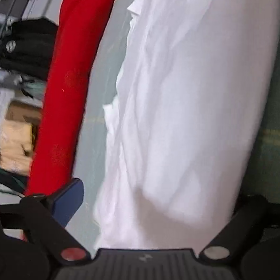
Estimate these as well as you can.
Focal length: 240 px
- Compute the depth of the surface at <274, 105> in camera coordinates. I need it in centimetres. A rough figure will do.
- 10 centimetres
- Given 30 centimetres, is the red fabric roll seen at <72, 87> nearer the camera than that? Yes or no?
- no
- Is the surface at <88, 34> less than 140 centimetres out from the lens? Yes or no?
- yes
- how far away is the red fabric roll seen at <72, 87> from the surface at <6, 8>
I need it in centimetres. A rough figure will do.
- 199 centimetres
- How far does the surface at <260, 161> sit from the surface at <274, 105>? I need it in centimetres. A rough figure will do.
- 3 centimetres
